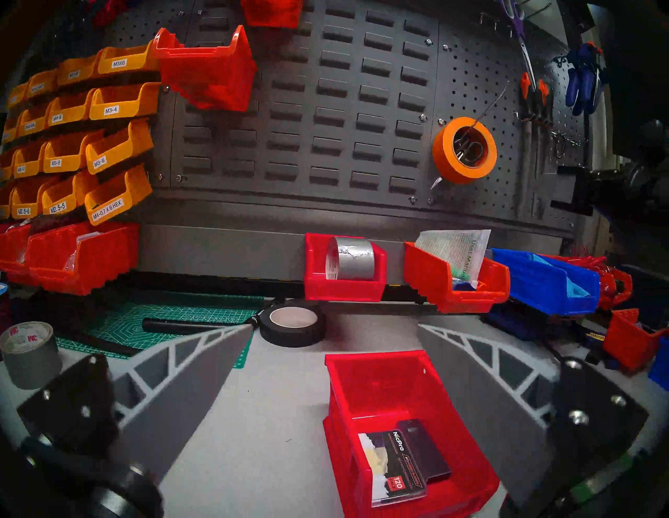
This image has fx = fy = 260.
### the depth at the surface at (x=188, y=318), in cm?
Approximately 42.3 centimetres.

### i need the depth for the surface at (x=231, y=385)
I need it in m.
Approximately 0.283 metres.

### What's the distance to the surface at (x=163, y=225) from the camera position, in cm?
Approximately 39.5 centimetres.

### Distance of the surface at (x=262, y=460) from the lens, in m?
Approximately 0.196 metres.

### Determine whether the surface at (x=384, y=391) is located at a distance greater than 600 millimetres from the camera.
No.

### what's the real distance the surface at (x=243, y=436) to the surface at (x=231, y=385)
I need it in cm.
Approximately 7.6 centimetres.

